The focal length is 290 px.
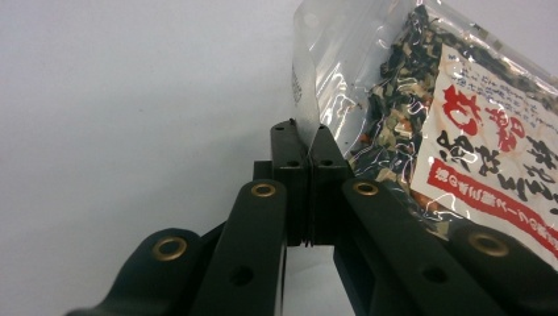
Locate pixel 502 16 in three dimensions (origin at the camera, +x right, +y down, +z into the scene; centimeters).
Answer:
(17.2, -10.9, 21.8)

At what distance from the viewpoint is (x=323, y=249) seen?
9.7cm

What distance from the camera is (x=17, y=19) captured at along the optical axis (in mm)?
103

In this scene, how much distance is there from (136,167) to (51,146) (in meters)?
0.027

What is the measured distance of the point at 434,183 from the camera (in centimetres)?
11.6

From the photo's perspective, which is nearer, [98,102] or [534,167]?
[98,102]

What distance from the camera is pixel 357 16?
15.4 centimetres

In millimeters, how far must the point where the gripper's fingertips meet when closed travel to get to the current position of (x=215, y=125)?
30

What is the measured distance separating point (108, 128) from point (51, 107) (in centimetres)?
1.9

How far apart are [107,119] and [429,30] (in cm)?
17.0

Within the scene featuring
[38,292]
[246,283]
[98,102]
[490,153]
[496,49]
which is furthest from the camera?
[496,49]

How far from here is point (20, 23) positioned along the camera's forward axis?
0.338 feet

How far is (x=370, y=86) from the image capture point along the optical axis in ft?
0.433

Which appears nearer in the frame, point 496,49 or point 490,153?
point 490,153

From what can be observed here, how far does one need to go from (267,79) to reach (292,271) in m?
0.079

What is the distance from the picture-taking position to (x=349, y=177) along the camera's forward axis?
0.084m

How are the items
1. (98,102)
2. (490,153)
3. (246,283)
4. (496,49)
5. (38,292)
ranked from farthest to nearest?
(496,49) > (490,153) > (98,102) > (38,292) > (246,283)

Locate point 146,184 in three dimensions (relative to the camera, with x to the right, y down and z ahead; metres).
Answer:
(-0.044, 0.009, 0.094)

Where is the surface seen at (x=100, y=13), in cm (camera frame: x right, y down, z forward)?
(-7.2, -5.8, 11.5)

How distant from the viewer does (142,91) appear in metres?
0.107

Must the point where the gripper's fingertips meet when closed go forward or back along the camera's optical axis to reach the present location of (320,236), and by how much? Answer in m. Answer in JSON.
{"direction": "back", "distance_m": 0.021}

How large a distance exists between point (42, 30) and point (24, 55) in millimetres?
13

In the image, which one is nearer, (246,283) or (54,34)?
(246,283)

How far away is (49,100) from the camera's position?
0.314 feet

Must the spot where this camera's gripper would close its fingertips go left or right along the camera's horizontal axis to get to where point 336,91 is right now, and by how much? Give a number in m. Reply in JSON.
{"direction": "right", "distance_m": 0.020}

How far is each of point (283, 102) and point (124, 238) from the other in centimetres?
7.9

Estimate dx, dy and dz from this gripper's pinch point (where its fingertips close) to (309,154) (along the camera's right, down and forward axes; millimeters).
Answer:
(5, 4, -18)
